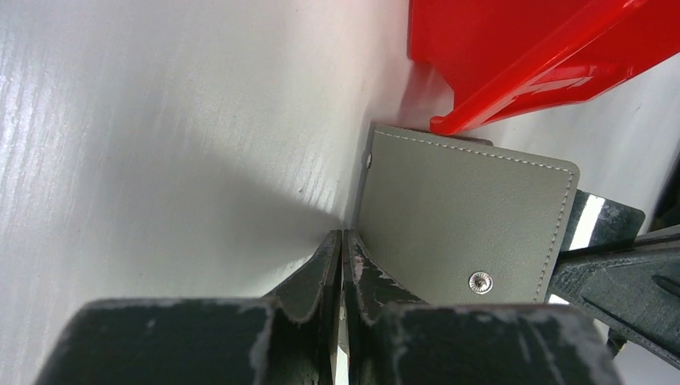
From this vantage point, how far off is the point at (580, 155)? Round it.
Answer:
From the lens, the point at (580, 155) is about 27 centimeters away.
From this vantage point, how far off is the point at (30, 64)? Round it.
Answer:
From the lens, the point at (30, 64) is about 8 centimeters away.
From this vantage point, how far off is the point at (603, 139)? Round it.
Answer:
From the lens, the point at (603, 139) is about 29 centimeters away.
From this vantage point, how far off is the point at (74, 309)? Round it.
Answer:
From the lens, the point at (74, 309) is about 10 centimeters away.
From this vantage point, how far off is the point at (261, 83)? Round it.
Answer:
From the lens, the point at (261, 83) is about 11 centimeters away.
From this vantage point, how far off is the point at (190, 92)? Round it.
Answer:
From the lens, the point at (190, 92) is about 10 centimeters away.
